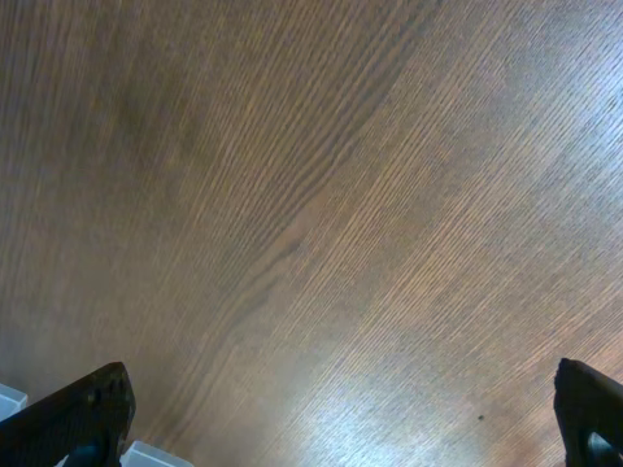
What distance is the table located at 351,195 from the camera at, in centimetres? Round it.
~26 cm.

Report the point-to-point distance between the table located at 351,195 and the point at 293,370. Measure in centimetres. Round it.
~15 cm.

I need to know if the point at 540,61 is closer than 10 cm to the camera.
No.

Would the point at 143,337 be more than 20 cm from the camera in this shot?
Yes.

